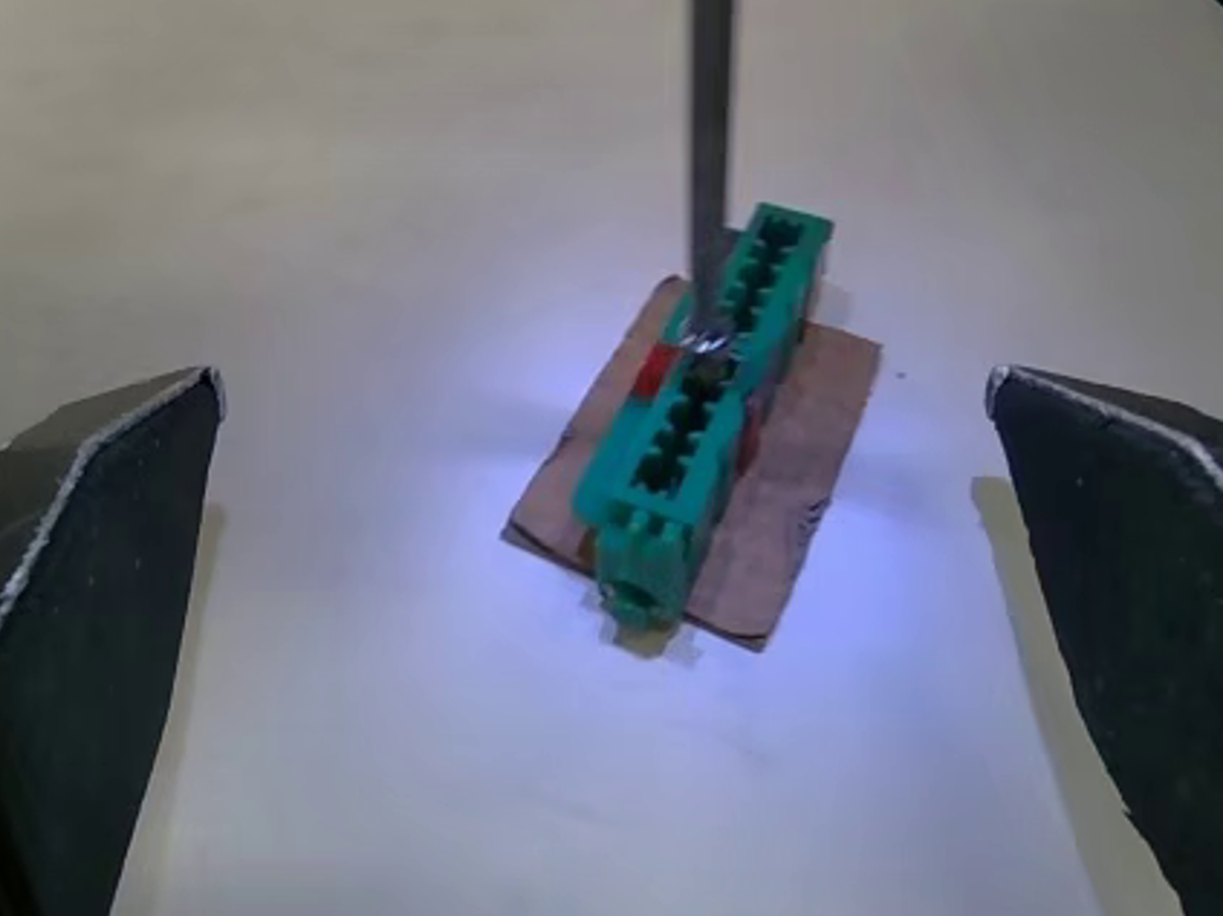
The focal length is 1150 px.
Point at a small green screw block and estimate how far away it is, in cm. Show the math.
Position in the image: (677, 446)
Opposite edges: (637, 383), (756, 437)
Span in the image = sqrt((756 - 637)**2 + (437 - 383)**2) = 131 px
Physical span ~ 1.2 cm
Depth = focal length * physical span / span in the image = 1150 * 1.2 / 131 = 10.5 cm
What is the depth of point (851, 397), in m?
0.120
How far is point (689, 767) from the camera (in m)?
0.097
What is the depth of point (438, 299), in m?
0.133
